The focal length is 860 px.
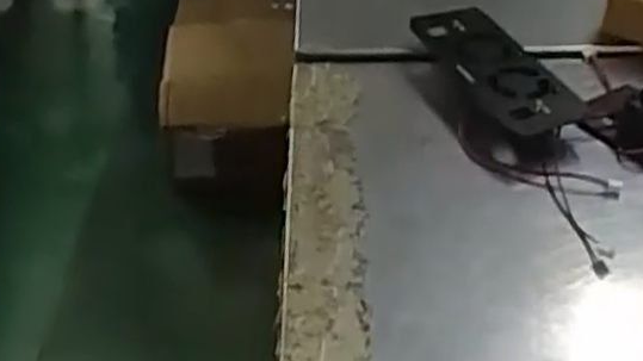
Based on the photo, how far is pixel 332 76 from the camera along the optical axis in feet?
1.850

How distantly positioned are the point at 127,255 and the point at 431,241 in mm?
1468

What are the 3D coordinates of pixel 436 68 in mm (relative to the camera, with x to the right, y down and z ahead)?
(76, -74, 566)

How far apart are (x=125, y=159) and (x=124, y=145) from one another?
0.093ft

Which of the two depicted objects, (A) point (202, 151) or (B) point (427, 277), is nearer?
(B) point (427, 277)

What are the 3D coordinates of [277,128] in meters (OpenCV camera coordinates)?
(-0.079, -0.096, 1.569)

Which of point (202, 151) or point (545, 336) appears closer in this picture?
point (545, 336)

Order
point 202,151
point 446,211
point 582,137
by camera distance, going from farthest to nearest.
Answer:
point 202,151
point 582,137
point 446,211

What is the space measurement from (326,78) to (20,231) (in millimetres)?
1499

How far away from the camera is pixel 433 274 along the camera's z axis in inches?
16.56

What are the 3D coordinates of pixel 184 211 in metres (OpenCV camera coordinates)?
(-0.271, 0.060, 1.744)

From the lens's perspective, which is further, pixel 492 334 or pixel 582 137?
pixel 582 137

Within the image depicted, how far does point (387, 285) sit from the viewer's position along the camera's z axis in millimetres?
415

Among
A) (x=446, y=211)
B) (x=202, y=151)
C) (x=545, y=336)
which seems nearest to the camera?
(x=545, y=336)

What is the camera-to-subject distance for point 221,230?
1.705 meters

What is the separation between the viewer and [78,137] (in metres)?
1.838

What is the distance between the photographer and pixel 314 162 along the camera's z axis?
0.491 meters

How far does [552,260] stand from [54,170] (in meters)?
1.601

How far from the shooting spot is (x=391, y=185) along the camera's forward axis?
46.7 cm

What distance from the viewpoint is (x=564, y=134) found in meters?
0.493

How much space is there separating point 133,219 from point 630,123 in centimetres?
142.4

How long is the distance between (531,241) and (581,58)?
194mm

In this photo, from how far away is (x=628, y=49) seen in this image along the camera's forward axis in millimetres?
565
